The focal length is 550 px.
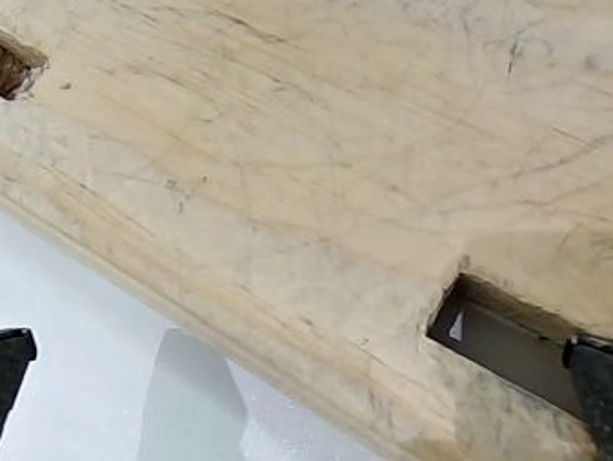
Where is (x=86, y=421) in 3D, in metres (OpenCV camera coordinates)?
(-0.051, 0.044, 0.123)

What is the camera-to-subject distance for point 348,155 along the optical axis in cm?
10.7

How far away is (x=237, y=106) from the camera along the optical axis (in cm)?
11.5

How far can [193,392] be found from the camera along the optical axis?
124mm

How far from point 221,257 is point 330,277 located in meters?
0.020

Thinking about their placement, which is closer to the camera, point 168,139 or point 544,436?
point 544,436

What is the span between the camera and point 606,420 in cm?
7.9

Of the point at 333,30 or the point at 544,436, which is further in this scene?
the point at 333,30

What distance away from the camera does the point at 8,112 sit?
119mm

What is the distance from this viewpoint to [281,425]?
0.388 ft

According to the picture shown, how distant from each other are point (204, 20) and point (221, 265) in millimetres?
56

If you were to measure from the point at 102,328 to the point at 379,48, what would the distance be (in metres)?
0.089

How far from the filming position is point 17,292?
14.1cm

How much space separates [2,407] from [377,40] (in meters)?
0.097

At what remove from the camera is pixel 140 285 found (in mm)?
104

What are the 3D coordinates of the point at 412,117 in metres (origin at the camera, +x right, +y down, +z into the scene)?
(0.020, -0.021, 0.110)

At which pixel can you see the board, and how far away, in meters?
(366, 92), 0.113 meters

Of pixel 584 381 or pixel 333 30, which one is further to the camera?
pixel 333 30
